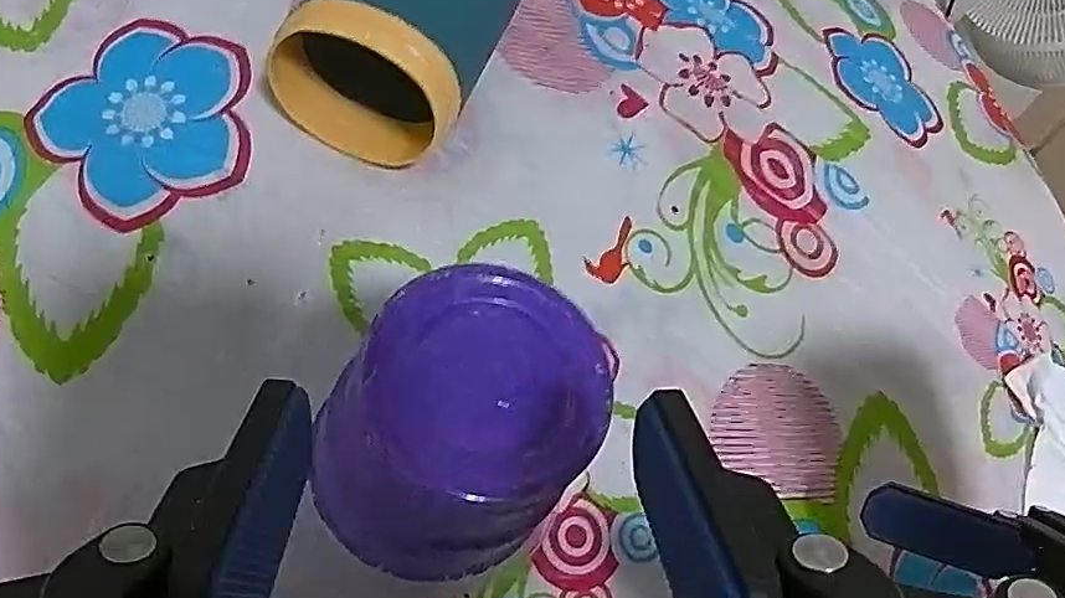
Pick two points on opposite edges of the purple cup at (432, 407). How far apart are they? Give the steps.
Physical size ≈ 4.9 cm
Edge pixels: (355, 353), (560, 496)
Apparent size = √((560 − 355)² + (496 − 353)²) = 250 px
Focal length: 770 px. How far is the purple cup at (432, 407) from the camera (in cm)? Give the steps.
Distance = focal length × physical size ÷ apparent size = 770 × 4.9 ÷ 250 = 15.1 cm
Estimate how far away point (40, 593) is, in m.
0.071
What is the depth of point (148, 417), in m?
0.204
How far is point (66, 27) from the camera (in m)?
0.275
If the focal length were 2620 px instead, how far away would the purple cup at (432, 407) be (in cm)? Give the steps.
Distance = focal length × physical size ÷ apparent size = 2620 × 4.9 ÷ 250 = 51.4 cm
